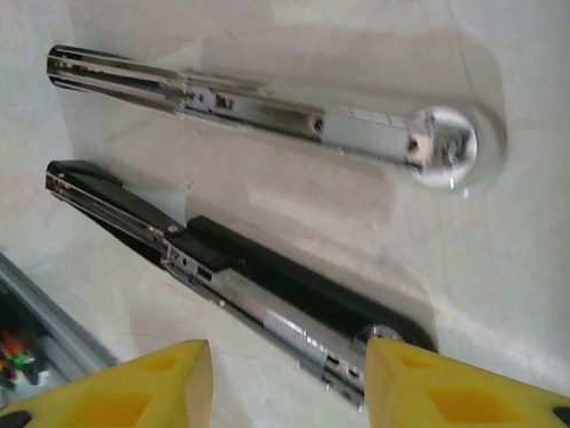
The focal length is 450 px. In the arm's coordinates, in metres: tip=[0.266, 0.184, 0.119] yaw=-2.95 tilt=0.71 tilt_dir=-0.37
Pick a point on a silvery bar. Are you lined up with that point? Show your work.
Silvery bar: at (263, 120)
Where the gripper would land, going straight down: (443, 257)
Offset right in the picture ≈ -0.069 m
Offset up in the picture ≈ 0.056 m
Picture right, in the arm's axes = (cos(yaw), sin(yaw)) = (cos(-2.95), sin(-2.95)) = (-0.982, -0.190)
Picture up, in the arm's axes = (-sin(yaw), cos(yaw)) = (0.190, -0.982)
Move = offset right × picture right + offset up × picture up = -0.069 × (-0.982, -0.190) + 0.056 × (0.190, -0.982) = (0.078, -0.042) m
New position = tip + move = (0.266, 0.184) + (0.078, -0.042) = (0.344, 0.142) m
Distance to move = √(0.078² + (-0.042)²) = 0.089 m
Lined up (within 0.02 m)? 0.089 ≥ 0.02, so no
